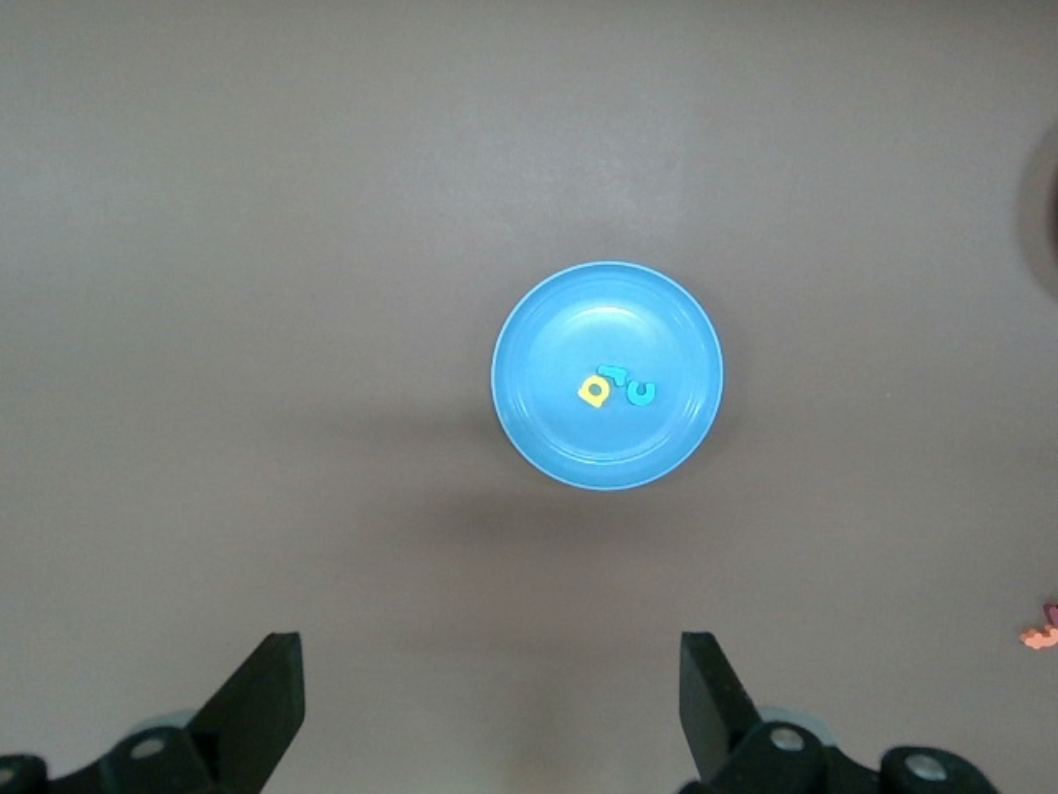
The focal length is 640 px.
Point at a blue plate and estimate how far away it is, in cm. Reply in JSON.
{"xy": [607, 363], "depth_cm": 56.4}
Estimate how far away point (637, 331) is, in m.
0.558
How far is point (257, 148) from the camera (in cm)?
54.4
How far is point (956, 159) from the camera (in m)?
0.528
